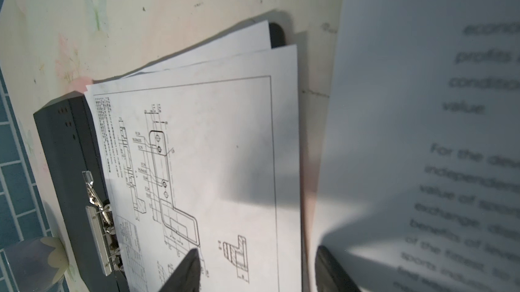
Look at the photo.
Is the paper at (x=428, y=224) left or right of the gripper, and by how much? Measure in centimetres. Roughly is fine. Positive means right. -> +6
